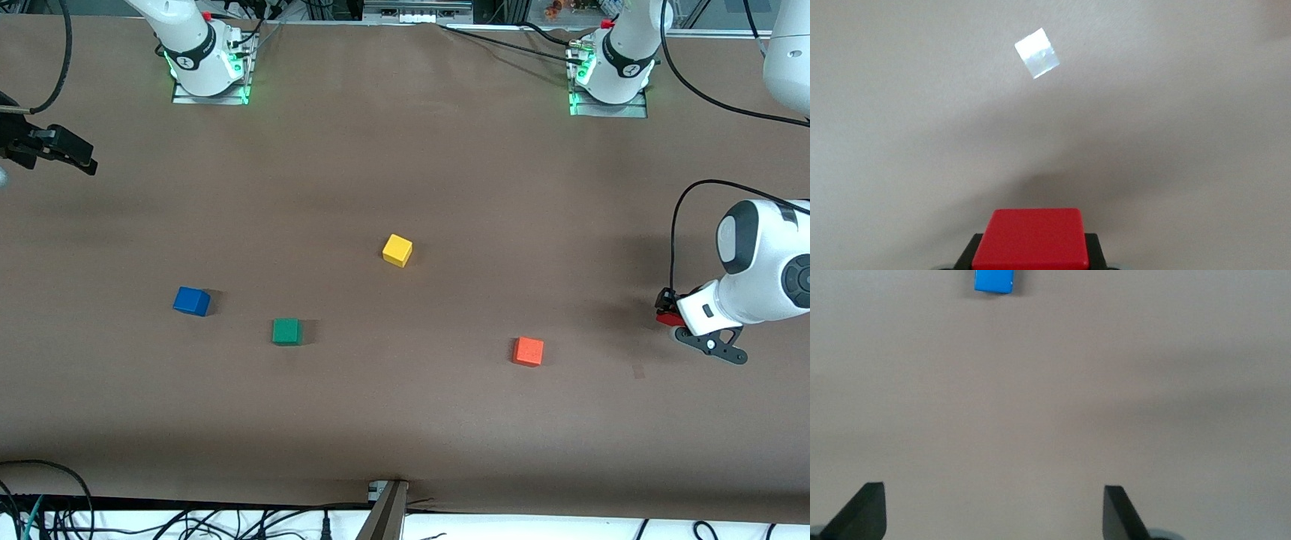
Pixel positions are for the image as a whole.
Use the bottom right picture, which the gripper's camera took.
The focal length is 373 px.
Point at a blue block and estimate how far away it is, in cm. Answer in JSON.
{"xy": [995, 273], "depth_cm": 48.7}
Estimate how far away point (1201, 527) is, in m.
0.625
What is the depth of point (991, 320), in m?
0.555
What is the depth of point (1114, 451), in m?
0.597
